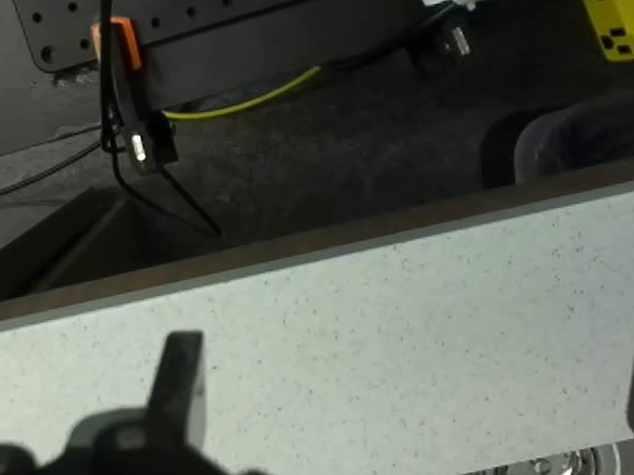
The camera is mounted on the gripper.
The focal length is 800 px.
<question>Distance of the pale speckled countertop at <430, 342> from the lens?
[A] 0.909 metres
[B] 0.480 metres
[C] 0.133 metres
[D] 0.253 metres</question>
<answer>B</answer>
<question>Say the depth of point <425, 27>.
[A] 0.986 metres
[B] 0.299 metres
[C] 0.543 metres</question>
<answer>C</answer>
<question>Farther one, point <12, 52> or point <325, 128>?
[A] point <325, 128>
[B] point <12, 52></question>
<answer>A</answer>
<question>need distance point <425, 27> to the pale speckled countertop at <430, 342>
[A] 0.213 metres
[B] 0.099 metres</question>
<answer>A</answer>
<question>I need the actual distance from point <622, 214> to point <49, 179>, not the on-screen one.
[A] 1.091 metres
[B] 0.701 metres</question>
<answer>A</answer>
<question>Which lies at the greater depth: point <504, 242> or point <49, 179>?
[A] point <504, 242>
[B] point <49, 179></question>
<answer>B</answer>
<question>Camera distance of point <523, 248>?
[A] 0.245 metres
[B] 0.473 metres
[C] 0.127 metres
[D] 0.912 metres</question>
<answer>B</answer>
